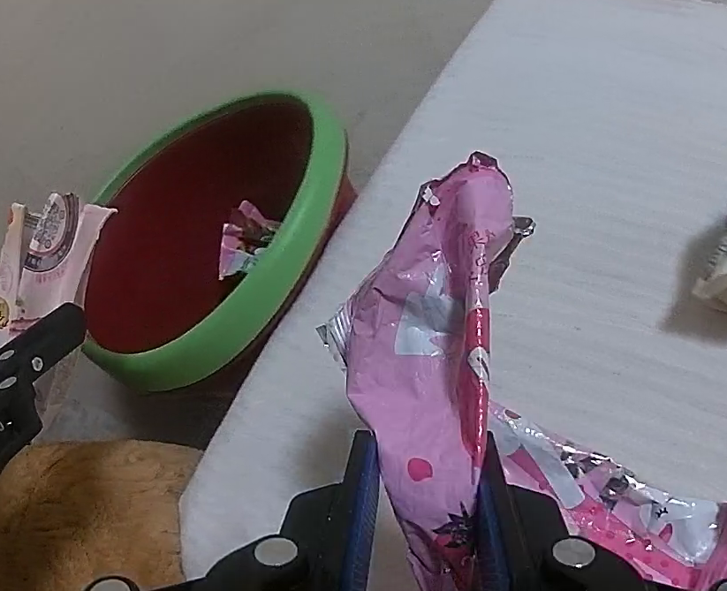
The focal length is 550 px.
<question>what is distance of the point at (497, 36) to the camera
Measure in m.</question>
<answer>0.365 m</answer>
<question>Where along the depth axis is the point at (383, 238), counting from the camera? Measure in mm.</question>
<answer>309 mm</answer>
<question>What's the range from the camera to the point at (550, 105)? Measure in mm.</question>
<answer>310 mm</answer>
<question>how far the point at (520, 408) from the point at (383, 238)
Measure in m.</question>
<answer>0.129 m</answer>
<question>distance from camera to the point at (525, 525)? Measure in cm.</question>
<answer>8.1 cm</answer>
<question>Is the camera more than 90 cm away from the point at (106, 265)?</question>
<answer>no</answer>
